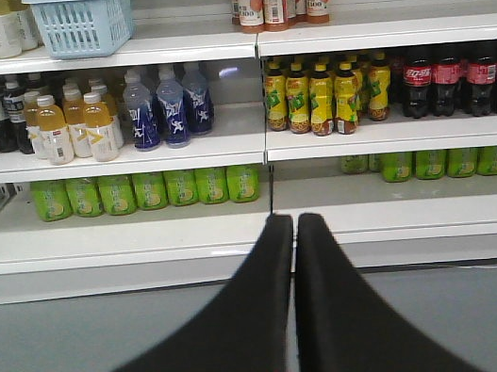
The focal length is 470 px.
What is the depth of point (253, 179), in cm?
147.4
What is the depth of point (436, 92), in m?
1.374
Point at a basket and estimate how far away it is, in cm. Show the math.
Pixel: (84, 24)
Endpoints: (32, 13), (130, 5)
Span in pixels = √((130 - 32)² + (13 - 5)²) = 98 px
Actual span ≈ 24.1 cm
Depth = focal length × actual span / span in pixels = 470 × 24.1 / 98 = 115.6 cm
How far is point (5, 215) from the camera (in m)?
1.489
